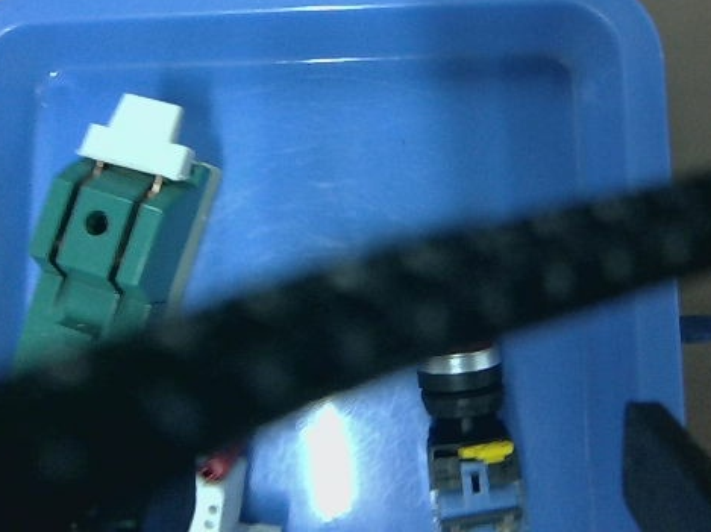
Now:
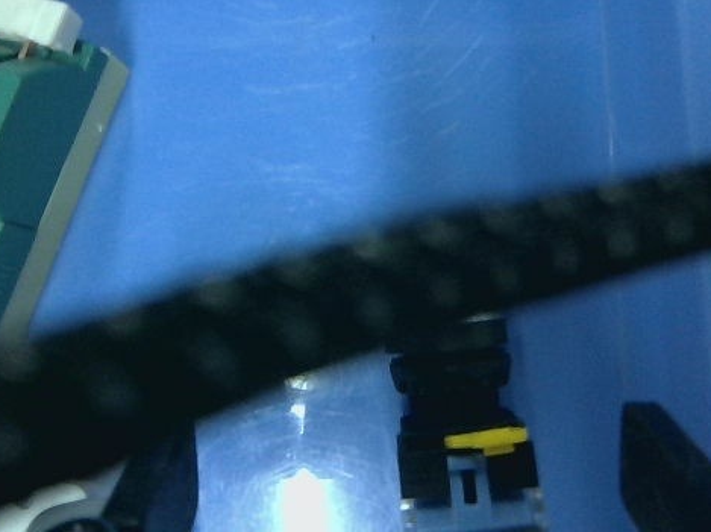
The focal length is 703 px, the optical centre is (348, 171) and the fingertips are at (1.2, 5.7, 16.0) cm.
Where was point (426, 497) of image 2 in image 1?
[446, 488]
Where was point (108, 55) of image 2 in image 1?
[210, 167]
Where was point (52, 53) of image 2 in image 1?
[177, 181]
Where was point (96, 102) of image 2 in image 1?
[202, 203]
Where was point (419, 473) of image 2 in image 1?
[441, 472]
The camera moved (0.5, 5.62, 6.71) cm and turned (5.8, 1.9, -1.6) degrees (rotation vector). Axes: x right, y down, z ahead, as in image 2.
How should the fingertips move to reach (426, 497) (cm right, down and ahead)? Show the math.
Same point in image 1: (446, 488)
Lens distortion: small
With the camera's turn undone = (446, 488) rotated by (-5.8, -1.9, 1.6) degrees = (417, 579)
Shift in y = 579 − 497 = 82 px
Pixels from centre = 579 − 171 = 408 px
Depth = (focal length × move down − pixels from centre × move ahead) / shift = (703 × 5.62 − 408 × 6.71) / 82 = (3950.86 − 2737.68) / 82 = 1213.18 / 82 = 14.8 cm
Right of the camera = (x − centre x) × depth / focal length = (426 − 348) × 14.8 / 703 = 1.6 cm
Down from the camera = (y − centre y) × depth / focal length = (497 − 171) × 14.8 / 703 = 6.9 cm
From the fingertips = (right, down, depth) − fingertips = (1.6, 6.9, 14.8) − (1.2, 5.7, 16.0) = (0.4, 1.2, -1.2) cm
Would closing now pinch that exact spot? maybe
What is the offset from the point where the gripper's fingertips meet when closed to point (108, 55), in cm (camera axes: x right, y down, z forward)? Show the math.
Same point in image 1: (210, 167)
Lens distortion: small
With the camera's turn undone = (210, 167) rotated by (-5.8, -1.9, 1.6) degrees = (184, 234)
Shift in y = 234 − 55 = 179 px
Pixels from centre = 234 − 171 = 63 px
Depth = (focal length × move down − pixels from centre × move ahead) / shift = (703 × 5.62 − 63 × 6.71) / 179 = (3950.86 − 422.73) / 179 = 3528.13 / 179 = 19.7 cm
Right of the camera = (x − centre x) × depth / focal length = (108 − 348) × 19.7 / 703 = -6.7 cm
Down from the camera = (y − centre y) × depth / focal length = (55 − 171) × 19.7 / 703 = -3.3 cm
From the fingertips = (right, down, depth) − fingertips = (-6.7, -3.3, 19.7) − (1.2, 5.7, 16.0) = (-7.9, -9.0, 3.7) cm
Would closing now pinch that exact spot? no
